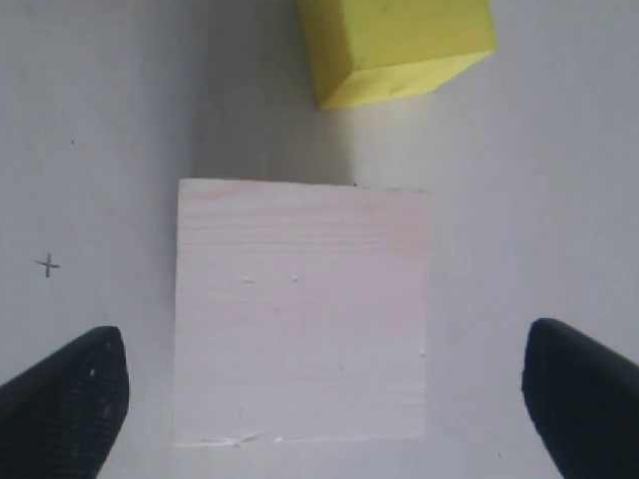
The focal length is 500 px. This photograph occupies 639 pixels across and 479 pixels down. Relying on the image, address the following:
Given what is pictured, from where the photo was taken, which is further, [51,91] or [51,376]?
[51,91]

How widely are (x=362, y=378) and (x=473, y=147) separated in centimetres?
14.8

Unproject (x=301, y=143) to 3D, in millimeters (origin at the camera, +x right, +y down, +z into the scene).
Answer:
(-9, -47, 241)

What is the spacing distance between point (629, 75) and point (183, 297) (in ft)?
0.903

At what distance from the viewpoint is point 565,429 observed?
0.345 feet

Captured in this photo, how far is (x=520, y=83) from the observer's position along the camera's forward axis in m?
0.265

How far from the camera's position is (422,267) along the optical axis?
17.0cm

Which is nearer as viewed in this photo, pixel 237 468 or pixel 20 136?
pixel 20 136

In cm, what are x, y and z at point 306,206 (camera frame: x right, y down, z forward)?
(-0.4, -1.1, 16.2)

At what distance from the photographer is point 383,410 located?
168 millimetres

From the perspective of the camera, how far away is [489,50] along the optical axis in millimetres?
191

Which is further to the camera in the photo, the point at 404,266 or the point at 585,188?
the point at 585,188

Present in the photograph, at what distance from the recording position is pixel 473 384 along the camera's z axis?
262 mm

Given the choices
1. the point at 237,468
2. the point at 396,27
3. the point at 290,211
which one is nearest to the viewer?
the point at 290,211

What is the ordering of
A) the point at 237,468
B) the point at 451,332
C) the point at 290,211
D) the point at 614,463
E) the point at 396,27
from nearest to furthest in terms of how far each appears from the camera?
the point at 614,463
the point at 290,211
the point at 396,27
the point at 237,468
the point at 451,332

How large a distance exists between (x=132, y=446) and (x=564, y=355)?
193 mm

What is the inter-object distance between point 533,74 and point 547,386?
20.8cm

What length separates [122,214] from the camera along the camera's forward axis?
225 millimetres

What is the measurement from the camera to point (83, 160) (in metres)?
0.221

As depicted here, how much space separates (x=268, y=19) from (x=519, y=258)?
17.7cm

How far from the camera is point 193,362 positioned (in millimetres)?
156

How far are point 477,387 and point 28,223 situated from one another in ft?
0.745

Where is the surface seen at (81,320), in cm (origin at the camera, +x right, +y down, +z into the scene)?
(-10.4, 3.5, 22.3)
